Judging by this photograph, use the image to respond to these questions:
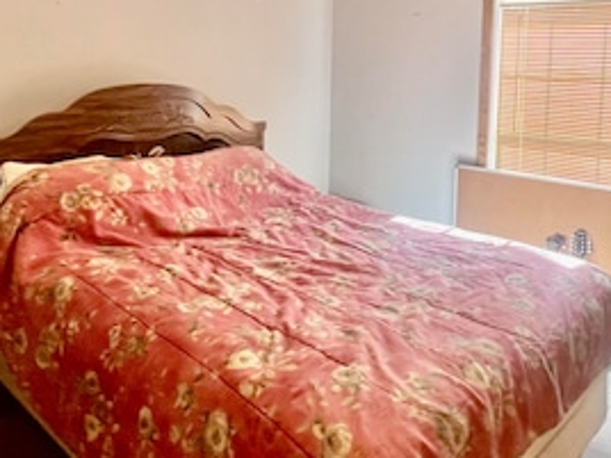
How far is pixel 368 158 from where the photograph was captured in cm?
398

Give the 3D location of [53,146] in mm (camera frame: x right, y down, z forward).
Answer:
(-1119, -390, 2733)

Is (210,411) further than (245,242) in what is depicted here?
No

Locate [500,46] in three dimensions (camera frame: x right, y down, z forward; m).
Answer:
(1.11, -1.04, 3.24)

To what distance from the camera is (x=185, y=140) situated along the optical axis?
3176 millimetres

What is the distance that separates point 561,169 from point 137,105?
2220 millimetres

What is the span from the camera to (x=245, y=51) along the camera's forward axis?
11.6 feet

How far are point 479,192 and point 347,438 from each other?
2.34 meters

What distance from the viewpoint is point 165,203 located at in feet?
8.22

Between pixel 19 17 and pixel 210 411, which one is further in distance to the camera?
pixel 19 17

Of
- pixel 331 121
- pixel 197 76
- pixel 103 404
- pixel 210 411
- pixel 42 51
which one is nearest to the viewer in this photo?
pixel 210 411

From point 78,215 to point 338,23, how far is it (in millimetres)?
2381

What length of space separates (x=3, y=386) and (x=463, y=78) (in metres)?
2.69

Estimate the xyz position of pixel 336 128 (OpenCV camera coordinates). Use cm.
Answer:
(22, -72, 415)

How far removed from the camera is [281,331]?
1702 mm

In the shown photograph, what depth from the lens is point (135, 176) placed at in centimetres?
252

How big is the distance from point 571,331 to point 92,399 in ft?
4.54

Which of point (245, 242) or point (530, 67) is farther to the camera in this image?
point (530, 67)

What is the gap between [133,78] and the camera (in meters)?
3.07

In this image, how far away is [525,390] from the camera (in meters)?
1.64

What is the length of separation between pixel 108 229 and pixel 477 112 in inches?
83.3

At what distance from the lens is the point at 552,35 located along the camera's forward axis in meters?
3.03

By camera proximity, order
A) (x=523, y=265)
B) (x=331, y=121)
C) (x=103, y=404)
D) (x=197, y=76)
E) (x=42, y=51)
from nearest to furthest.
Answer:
(x=103, y=404), (x=523, y=265), (x=42, y=51), (x=197, y=76), (x=331, y=121)
